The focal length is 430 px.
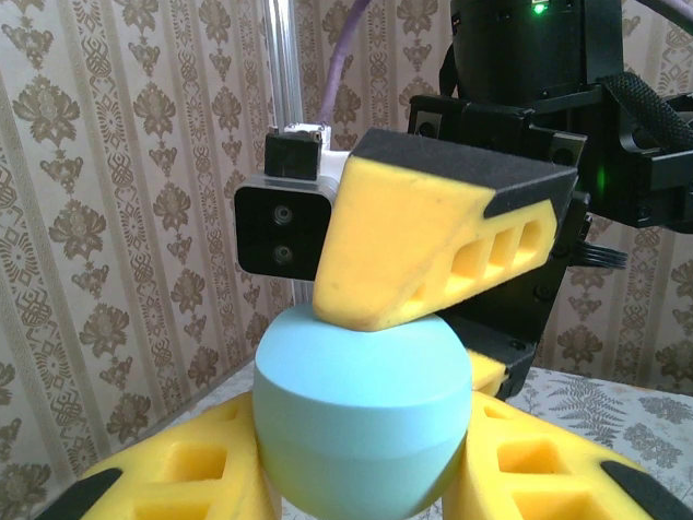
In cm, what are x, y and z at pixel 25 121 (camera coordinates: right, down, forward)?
(-34.5, -14.9, 45.7)

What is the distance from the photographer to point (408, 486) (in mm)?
64

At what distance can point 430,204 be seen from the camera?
79 mm

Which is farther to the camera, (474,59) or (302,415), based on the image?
(474,59)

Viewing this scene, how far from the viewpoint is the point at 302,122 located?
82.9cm

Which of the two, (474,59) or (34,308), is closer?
(474,59)

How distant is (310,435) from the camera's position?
62 mm

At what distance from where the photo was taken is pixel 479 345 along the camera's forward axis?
139 millimetres

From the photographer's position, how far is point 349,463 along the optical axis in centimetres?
6.1

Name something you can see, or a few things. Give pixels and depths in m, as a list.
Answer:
- charging case (359, 414): 0.060 m

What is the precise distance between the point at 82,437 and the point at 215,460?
1.976 ft

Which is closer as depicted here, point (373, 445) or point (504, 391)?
point (373, 445)

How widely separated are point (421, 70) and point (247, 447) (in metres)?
0.732

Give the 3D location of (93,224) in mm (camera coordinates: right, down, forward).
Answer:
(-317, -44, 533)

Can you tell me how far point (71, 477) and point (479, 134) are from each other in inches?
25.23

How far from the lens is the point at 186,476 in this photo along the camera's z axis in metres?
0.069

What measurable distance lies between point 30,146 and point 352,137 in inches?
19.48

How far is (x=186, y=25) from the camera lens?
24.54 inches
